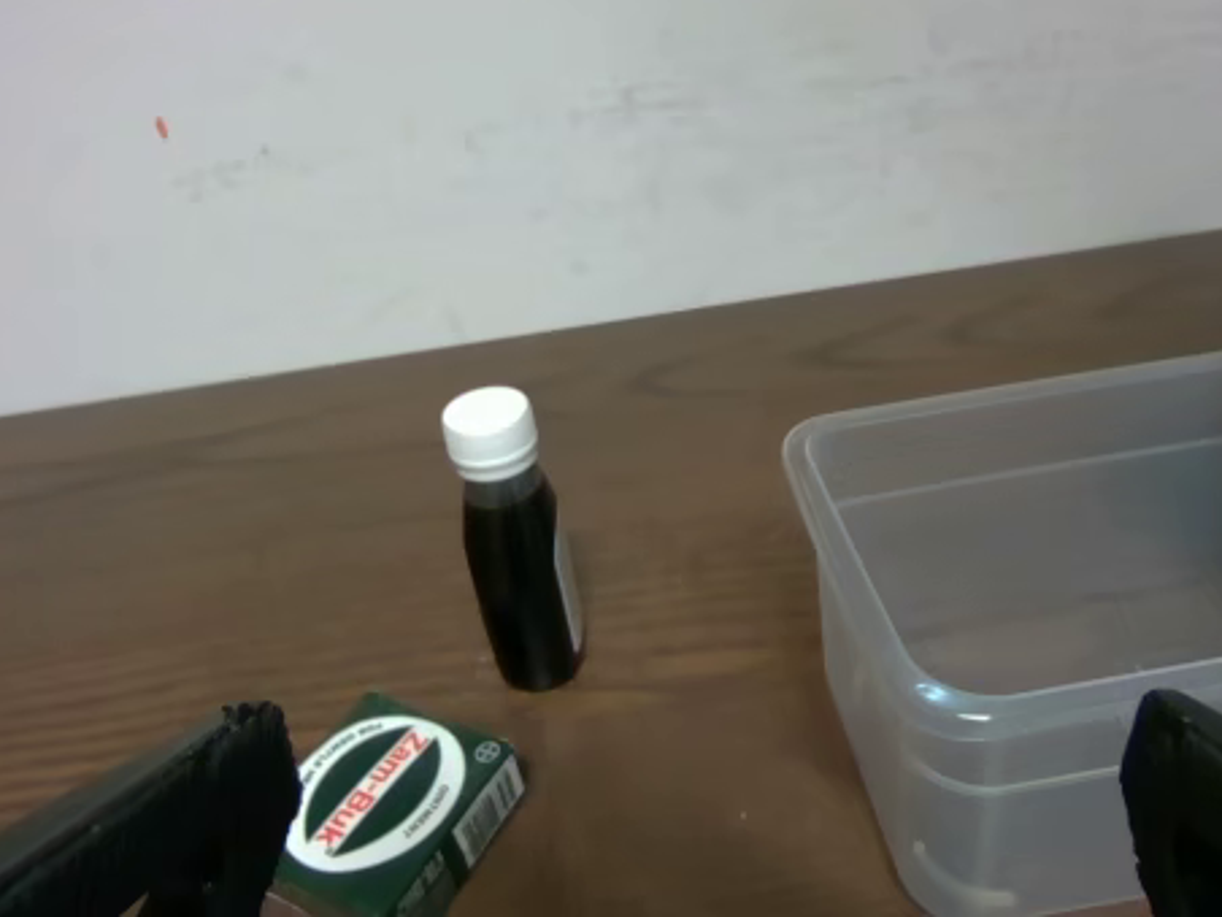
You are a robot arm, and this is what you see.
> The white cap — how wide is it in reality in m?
0.030 m.
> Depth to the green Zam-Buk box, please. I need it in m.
0.279 m.
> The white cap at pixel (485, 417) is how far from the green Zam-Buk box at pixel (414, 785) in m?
0.121 m.
